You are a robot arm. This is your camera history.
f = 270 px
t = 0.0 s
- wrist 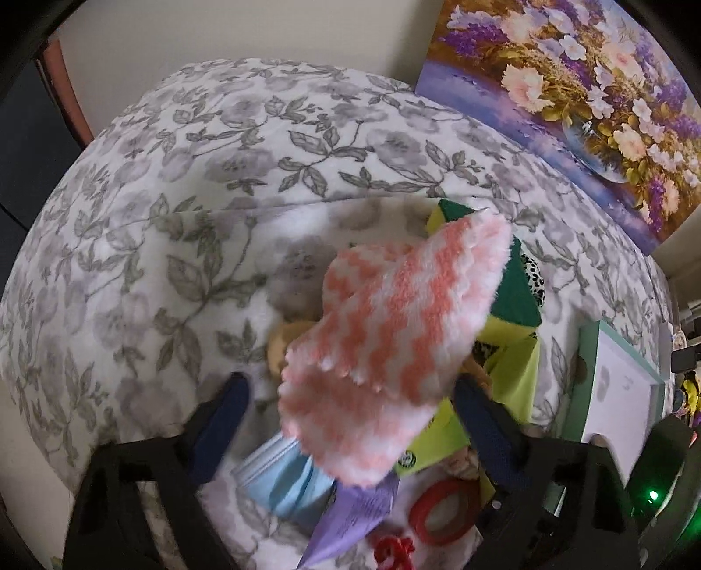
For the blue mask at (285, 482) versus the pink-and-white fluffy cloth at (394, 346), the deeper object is the blue mask.
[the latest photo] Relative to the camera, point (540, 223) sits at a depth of 24.1 cm.
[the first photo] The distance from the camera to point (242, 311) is 18.6 cm.
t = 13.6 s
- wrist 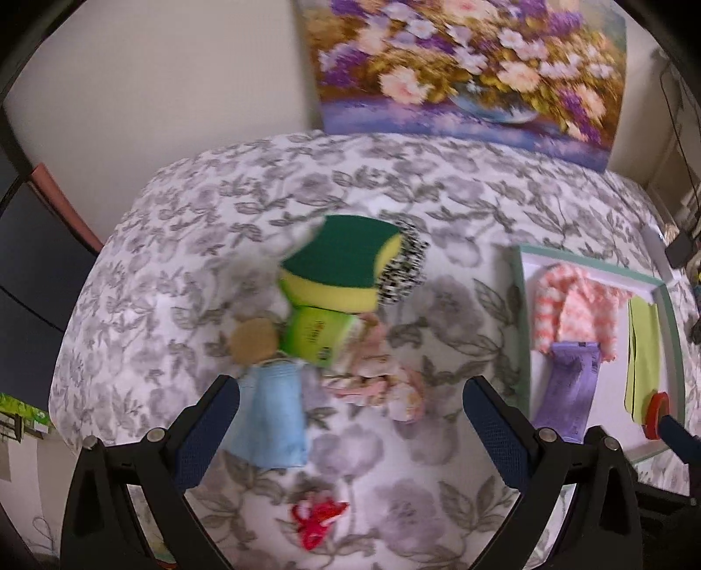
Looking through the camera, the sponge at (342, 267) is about 19.2 cm away.
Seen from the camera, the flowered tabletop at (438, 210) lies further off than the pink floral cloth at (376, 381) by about 10.1 cm.
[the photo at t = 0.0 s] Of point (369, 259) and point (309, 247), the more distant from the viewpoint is point (309, 247).
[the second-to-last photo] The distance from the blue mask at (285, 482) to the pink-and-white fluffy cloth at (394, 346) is 11.0 cm.
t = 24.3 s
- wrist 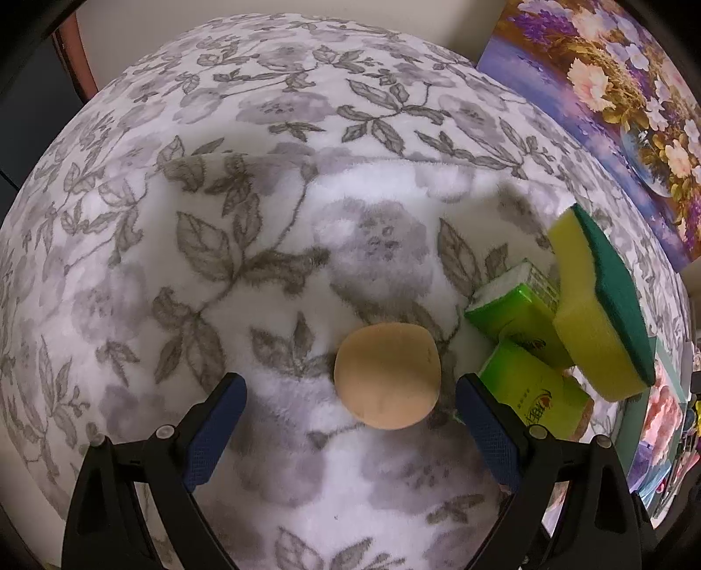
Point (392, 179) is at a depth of 14.6 cm.
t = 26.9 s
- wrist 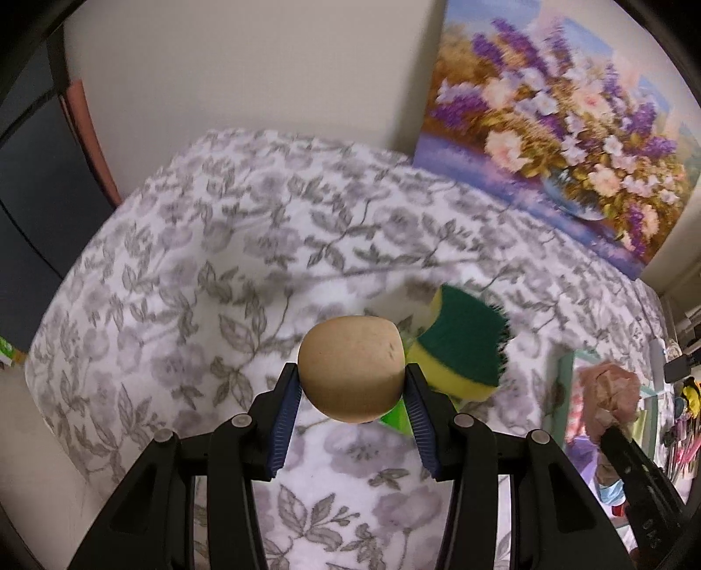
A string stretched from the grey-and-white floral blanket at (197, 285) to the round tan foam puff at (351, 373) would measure 26.1 cm.
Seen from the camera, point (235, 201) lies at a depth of 36.2 cm.
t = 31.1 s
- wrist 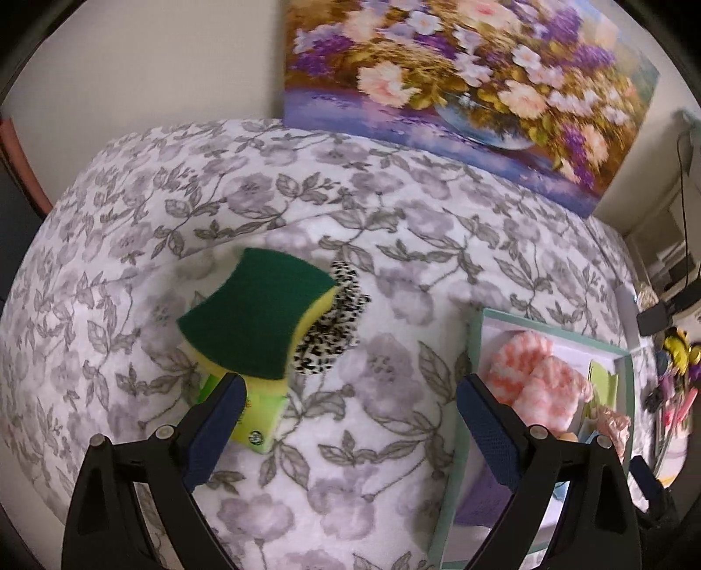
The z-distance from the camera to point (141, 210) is 27.0 cm.
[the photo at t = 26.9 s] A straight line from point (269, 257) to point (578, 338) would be 43.9 cm long.
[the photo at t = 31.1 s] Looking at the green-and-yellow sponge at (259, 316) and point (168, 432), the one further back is the green-and-yellow sponge at (259, 316).
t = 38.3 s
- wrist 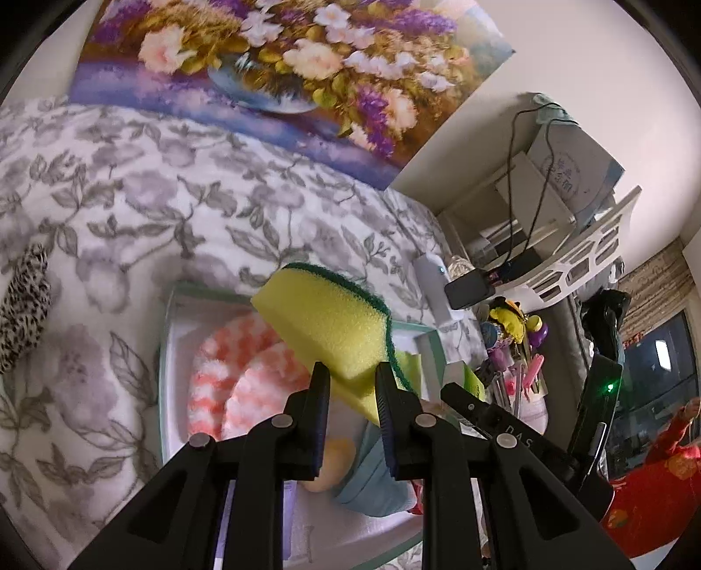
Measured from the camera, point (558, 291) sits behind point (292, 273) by 46.3 cm.
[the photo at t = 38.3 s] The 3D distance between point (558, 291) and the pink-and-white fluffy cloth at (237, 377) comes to 80.2 cm.
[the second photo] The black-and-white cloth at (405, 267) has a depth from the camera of 23.6 cm.
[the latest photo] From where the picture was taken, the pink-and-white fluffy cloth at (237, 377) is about 15.2 cm away.
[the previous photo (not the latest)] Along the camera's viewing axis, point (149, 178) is 29.8 cm out.
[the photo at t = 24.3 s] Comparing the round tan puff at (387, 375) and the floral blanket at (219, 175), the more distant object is the floral blanket.
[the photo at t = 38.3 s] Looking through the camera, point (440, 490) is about 4.7 cm away.
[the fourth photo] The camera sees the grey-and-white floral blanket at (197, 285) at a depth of 28.6 cm.
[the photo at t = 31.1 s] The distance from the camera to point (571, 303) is 26.7 cm.
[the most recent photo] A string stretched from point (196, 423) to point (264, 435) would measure 10.7 cm.
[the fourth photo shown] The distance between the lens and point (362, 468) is 20.7 cm.
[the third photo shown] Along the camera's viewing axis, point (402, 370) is 11.1 cm out.
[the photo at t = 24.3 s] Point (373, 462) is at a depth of 11.4 cm.
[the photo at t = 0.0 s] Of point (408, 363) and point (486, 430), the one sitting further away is point (408, 363).
